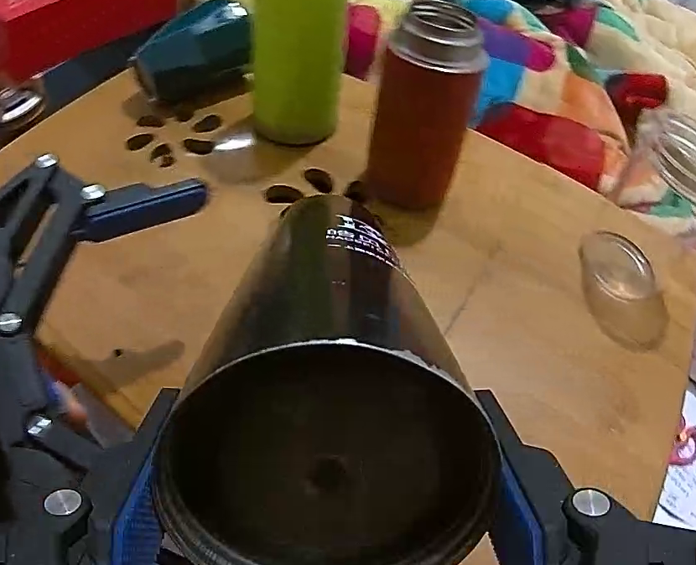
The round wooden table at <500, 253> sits 33.0 cm from the camera.
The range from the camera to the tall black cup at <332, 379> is 10.3 cm.
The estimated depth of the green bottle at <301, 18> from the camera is 29.3 cm.
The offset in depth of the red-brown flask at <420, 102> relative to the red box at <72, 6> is -23.9 cm.
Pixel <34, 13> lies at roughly 47.7 cm from the camera.
